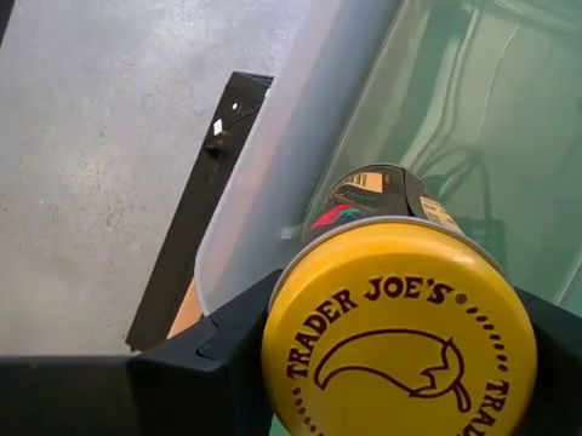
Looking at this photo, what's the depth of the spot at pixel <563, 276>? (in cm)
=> Approx. 16.0cm.
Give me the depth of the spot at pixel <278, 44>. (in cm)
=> Approx. 104.3cm.
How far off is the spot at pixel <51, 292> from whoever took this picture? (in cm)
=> Approx. 125.3cm.
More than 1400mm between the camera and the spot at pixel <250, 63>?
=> No.
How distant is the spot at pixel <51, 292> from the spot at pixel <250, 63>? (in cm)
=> Approx. 90.1cm.
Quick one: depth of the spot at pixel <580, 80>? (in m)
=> Approx. 0.155m.
